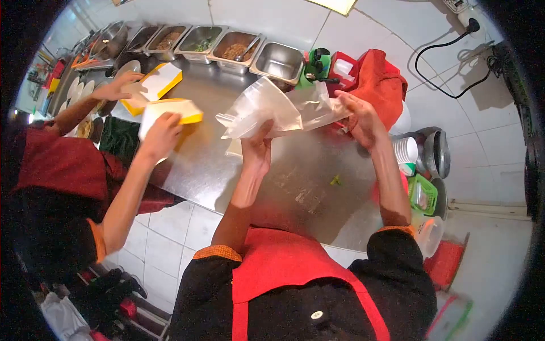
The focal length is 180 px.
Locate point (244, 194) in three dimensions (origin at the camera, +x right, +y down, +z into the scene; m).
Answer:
(-0.060, 0.037, 0.363)

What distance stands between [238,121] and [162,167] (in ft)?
1.50

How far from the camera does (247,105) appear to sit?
0.32 metres

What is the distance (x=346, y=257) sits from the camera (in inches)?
62.68

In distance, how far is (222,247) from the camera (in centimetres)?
34.3

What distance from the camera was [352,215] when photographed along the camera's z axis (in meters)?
0.61

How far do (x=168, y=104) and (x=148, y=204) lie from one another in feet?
1.55

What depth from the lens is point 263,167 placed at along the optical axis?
0.36 m

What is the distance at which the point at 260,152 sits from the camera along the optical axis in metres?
0.35

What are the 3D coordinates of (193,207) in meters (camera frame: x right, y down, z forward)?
(-0.672, 0.254, 1.350)

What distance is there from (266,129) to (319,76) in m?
0.30

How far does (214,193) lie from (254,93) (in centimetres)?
35.5

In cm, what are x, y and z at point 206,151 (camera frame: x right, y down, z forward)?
(-22.0, -8.6, 54.4)

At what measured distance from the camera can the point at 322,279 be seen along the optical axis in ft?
0.66

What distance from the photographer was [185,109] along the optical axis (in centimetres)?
43.8

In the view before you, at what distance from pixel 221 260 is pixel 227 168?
30.7 centimetres

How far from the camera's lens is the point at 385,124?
42.8 centimetres
